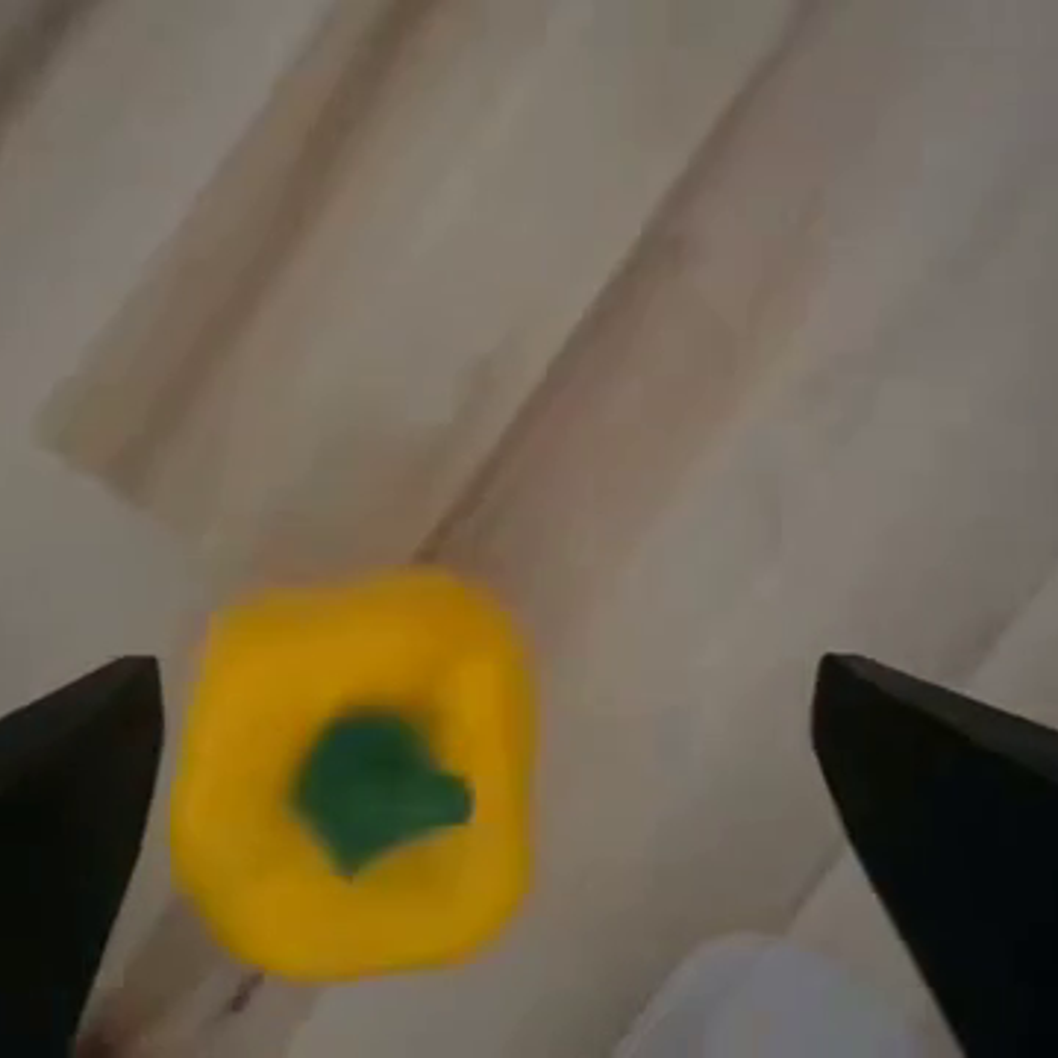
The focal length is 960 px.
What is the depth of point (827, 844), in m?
0.254
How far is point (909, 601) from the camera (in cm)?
24.9
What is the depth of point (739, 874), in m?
0.253
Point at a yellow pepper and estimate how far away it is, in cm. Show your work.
Pixel: (351, 794)
Opposite edges: (352, 583), (352, 977)
Size in pixels = 977 - 583 = 394 px
Actual size: about 7.1 cm
Distance from the camera = focal length * actual size / size in pixels = 960 * 7.1 / 394 = 17.3 cm
